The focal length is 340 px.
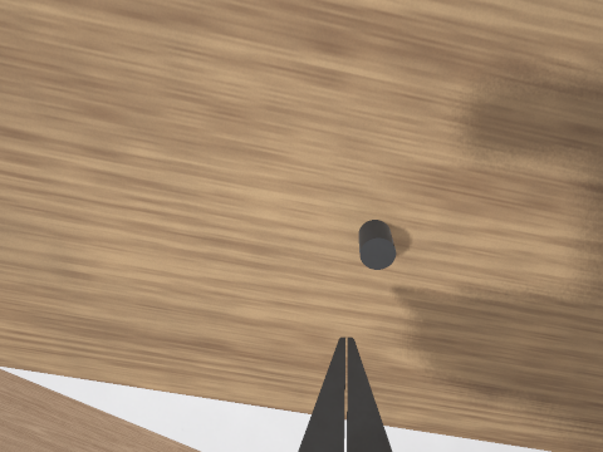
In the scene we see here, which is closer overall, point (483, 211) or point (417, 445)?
point (483, 211)

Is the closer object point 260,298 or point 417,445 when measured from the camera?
point 260,298

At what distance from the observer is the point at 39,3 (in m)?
0.14

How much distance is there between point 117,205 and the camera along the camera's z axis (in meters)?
0.17

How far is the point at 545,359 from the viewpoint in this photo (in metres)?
0.18

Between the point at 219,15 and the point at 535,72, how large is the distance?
0.12 m

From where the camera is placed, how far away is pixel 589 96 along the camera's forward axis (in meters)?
0.13

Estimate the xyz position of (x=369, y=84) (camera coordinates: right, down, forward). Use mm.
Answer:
(28, -57, 137)

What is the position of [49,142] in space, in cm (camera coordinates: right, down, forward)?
(-11.0, -3.7, 16.6)

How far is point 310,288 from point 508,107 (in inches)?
4.90

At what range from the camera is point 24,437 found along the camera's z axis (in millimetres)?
1318

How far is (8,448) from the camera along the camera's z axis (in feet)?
4.45

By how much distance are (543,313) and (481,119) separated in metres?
0.11

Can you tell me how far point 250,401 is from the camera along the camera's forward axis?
0.22 meters

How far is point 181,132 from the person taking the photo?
15.6 cm

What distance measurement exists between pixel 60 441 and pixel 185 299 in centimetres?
153.3
